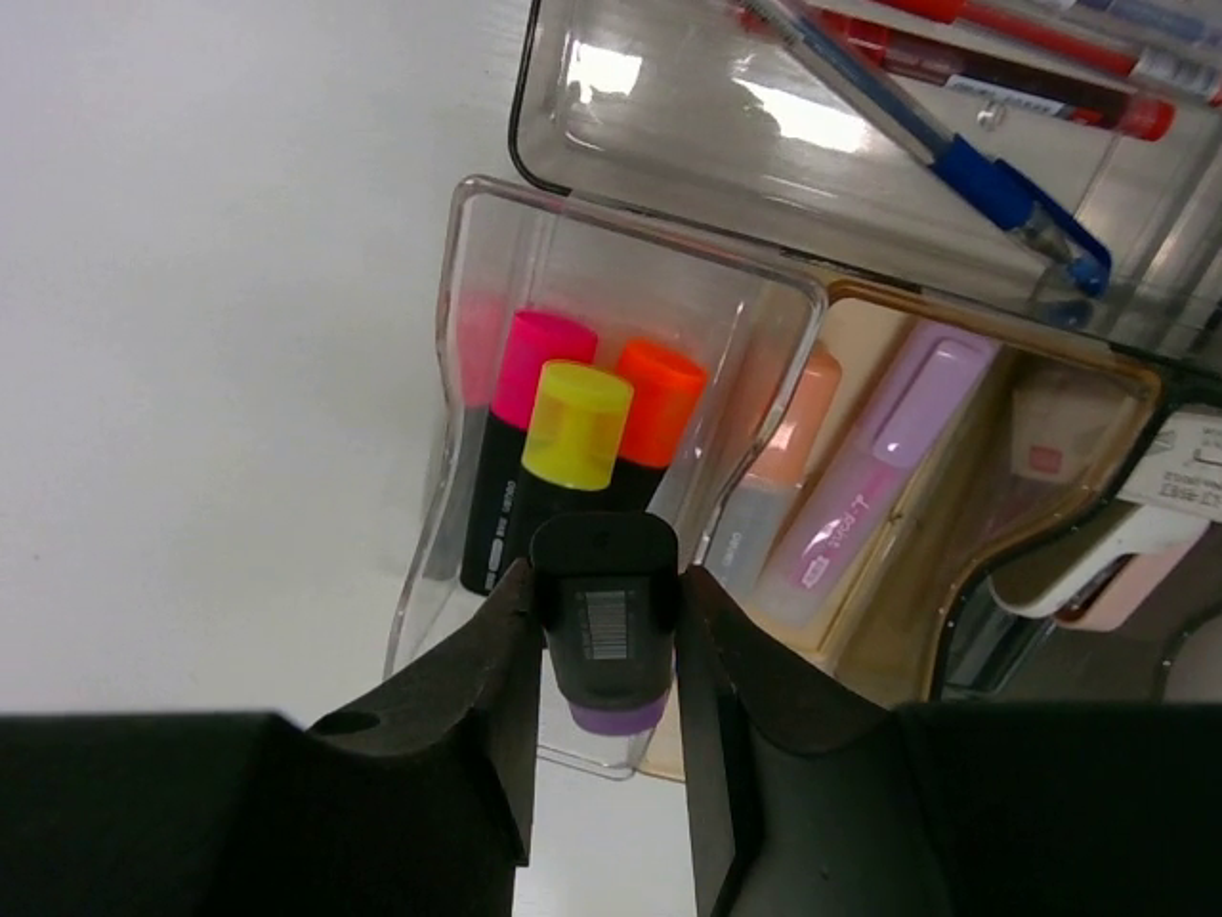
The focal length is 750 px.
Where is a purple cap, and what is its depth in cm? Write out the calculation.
Location: (940, 363)
Edge pixels: (890, 369), (954, 412)
Apparent size = √((954 − 890)² + (412 − 369)²) = 77 px
Real size ≈ 2.2 cm
Depth = focal length × real size ÷ apparent size = 750 × 2.2 ÷ 77 = 21.4 cm
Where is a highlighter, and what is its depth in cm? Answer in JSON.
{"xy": [541, 335], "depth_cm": 21.5}
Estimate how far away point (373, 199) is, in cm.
21.7
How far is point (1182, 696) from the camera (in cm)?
23.0
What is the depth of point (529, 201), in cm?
15.9
